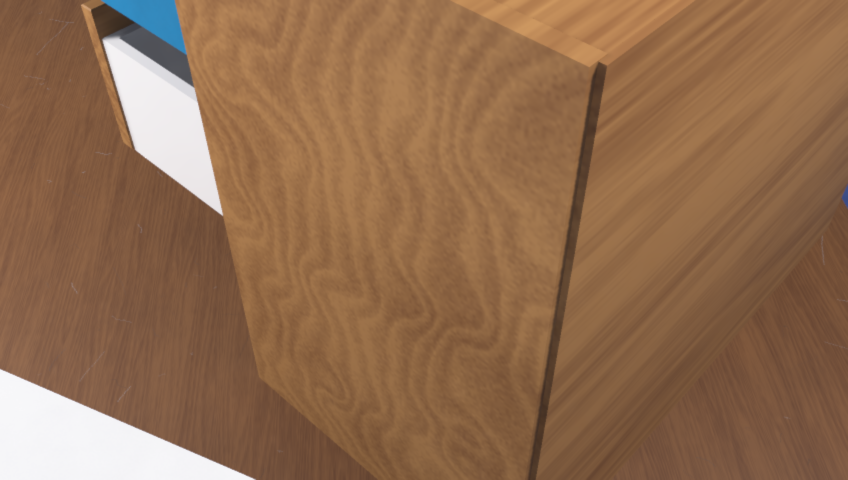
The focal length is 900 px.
Between point <558, 273> and point <245, 68>, the nearer to the camera turns out to be point <558, 273>.
The real-world distance between point <526, 382> and point <791, 372> is approximately three hundred seventy millimetres.
Between point <544, 199> and point <643, 433>, the lens is nearest to point <544, 199>.
